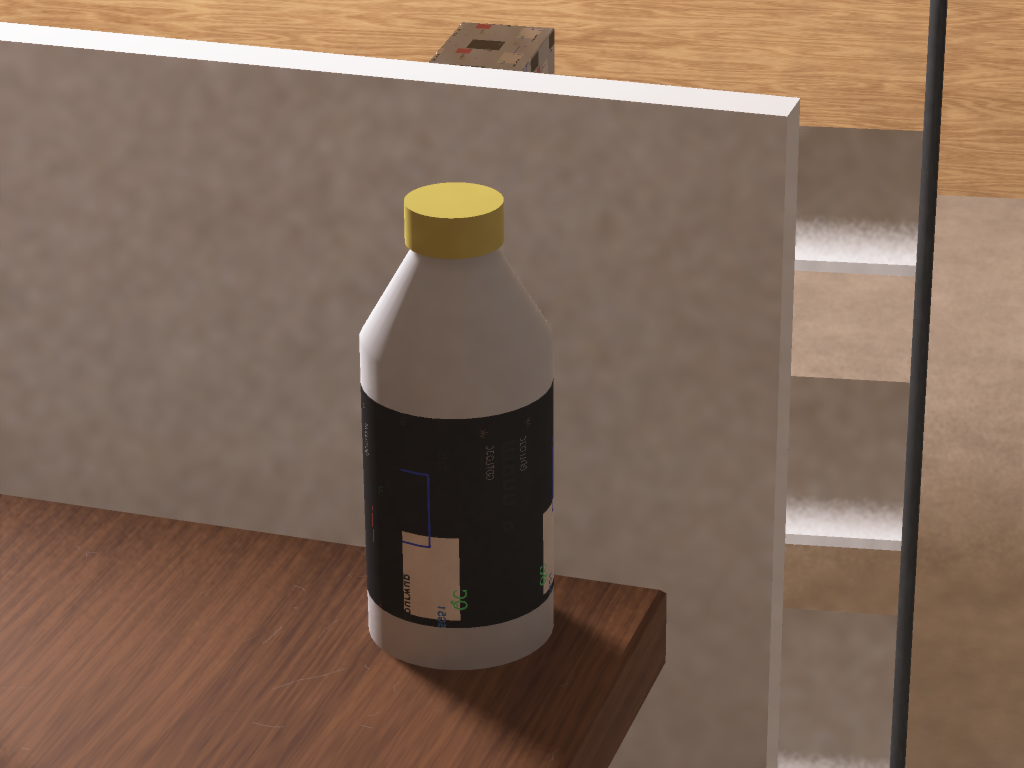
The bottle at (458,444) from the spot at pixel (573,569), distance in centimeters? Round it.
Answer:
23 cm
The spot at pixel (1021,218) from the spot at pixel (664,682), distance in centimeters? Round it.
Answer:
242 cm
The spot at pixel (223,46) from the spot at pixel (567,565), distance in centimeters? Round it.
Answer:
23 cm
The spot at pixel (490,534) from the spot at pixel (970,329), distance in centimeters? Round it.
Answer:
231 cm
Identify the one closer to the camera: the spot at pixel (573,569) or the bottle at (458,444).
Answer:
the bottle at (458,444)
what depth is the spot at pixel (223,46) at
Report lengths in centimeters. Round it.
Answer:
108 cm
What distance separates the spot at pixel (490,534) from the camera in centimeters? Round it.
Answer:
90 cm
